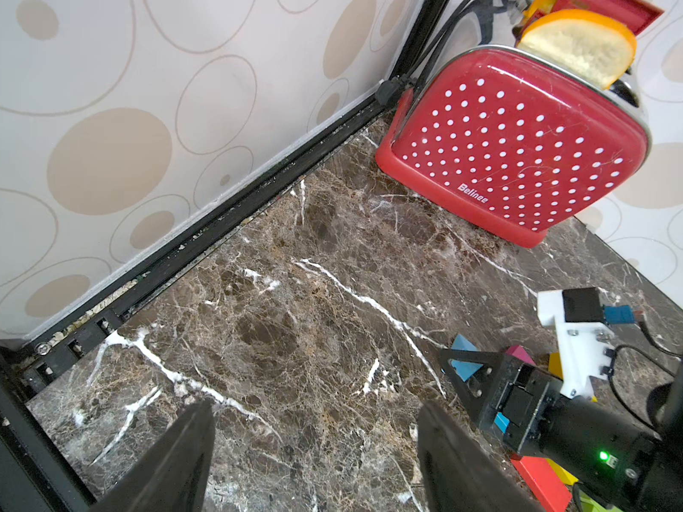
Operator: How far is pixel column 445, row 251 located from pixel column 305, row 248? (Unit: mm) Just the number.
Robot: 209
Operator: Pixel column 305, row 248 and pixel column 158, row 73: which of them is farther from the lens?
Robot: pixel column 305, row 248
Operator: Who's closer to the camera, pixel column 138, row 117 or pixel column 380, row 229?
Robot: pixel column 138, row 117
Operator: Need depth of pixel column 63, row 229 from the camera. (Unit: mm) Just the number.
Robot: 228
Operator: I need the depth offset of pixel column 445, row 251 relative to pixel column 553, row 387, please. (Unit: mm) Just the number.
Robot: 183
Operator: What's the spatial distance between pixel column 138, row 117 and pixel column 158, row 73? (Unit: mm) Just the number.
Robot: 37
Operator: How far is pixel column 63, row 229 to pixel column 553, row 387? (Unit: mm) Just the number.
Robot: 434
